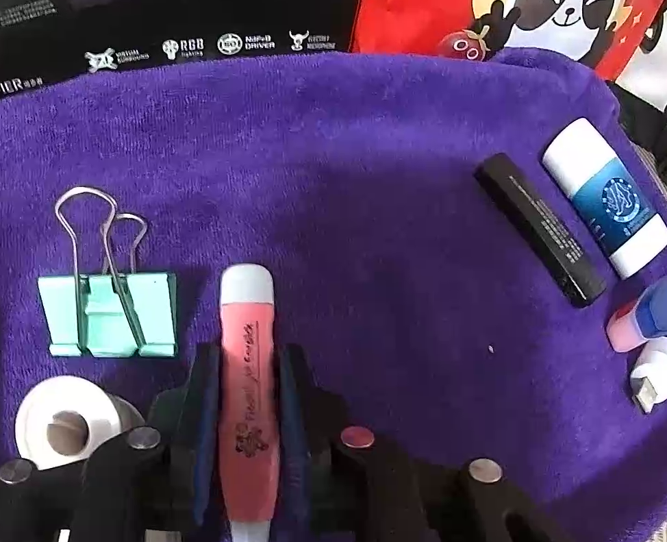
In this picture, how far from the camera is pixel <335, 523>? 0.069m
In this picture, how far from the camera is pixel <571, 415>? 0.142m
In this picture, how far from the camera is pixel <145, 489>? 0.064m
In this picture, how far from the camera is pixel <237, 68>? 0.142m
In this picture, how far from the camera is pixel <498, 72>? 0.179m
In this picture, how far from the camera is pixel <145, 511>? 0.062m
